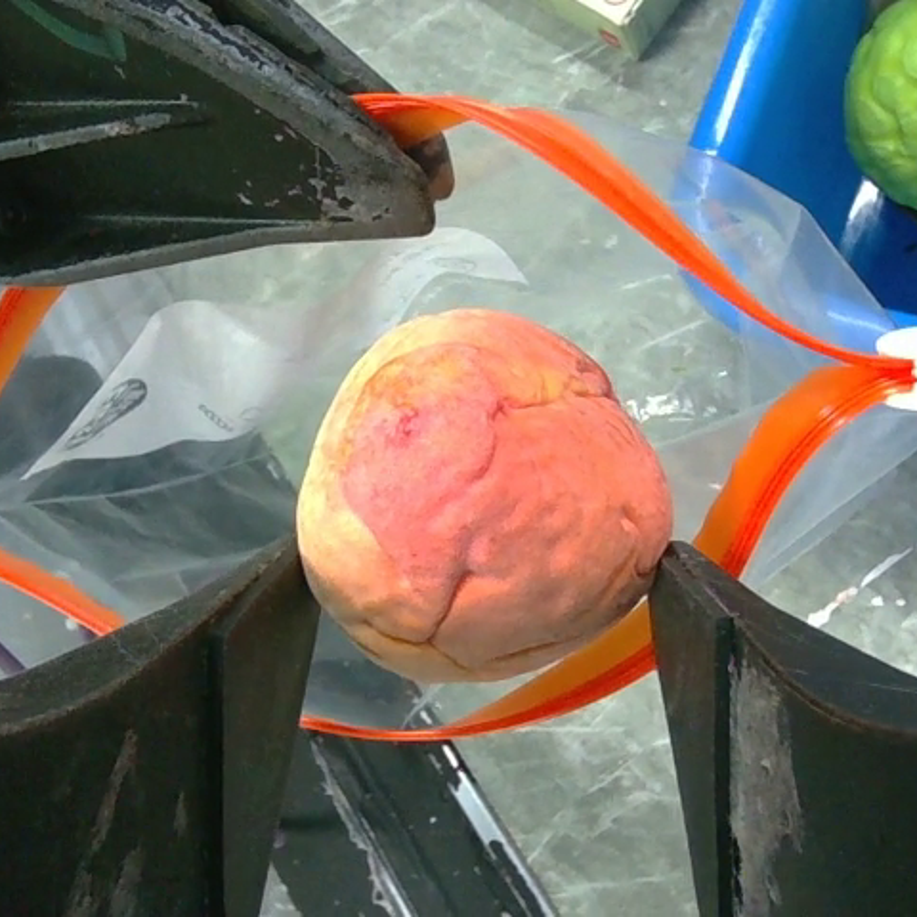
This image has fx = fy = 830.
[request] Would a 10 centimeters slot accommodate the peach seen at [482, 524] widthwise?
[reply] Yes
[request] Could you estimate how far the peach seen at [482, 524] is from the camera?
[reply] About 12.1 centimeters.
